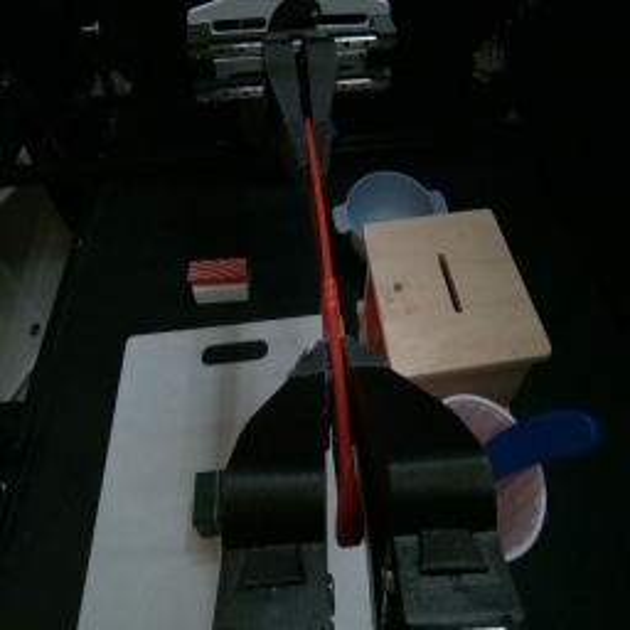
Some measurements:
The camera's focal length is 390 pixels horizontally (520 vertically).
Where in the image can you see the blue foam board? I don't see a blue foam board.
Give the pixel coordinates of the white board. <175, 456>
